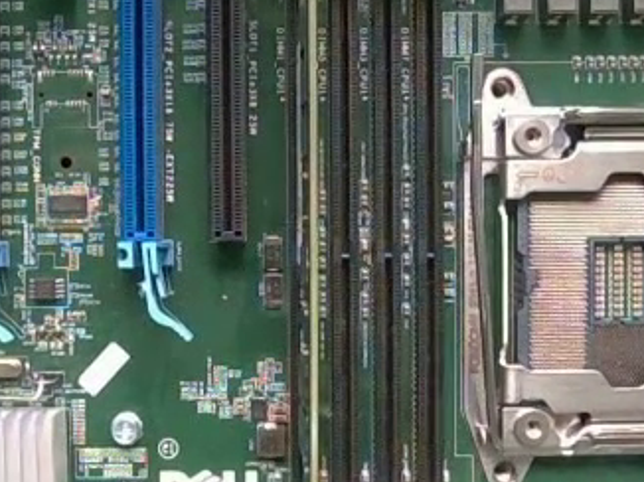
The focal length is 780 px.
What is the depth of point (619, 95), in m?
0.19
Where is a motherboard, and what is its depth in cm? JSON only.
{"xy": [309, 133], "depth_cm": 18.4}
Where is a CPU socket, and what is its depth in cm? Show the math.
Position in the image: (615, 238)
Edge pixels: (617, 109), (624, 452)
Size in pixels = √((624 − 617)² + (452 − 109)²) = 343 px
True size ≈ 8.3 cm
Distance from the camera = focal length × true size / size in pixels = 780 × 8.3 / 343 = 18.9 cm
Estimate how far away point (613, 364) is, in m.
0.19
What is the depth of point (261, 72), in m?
0.19
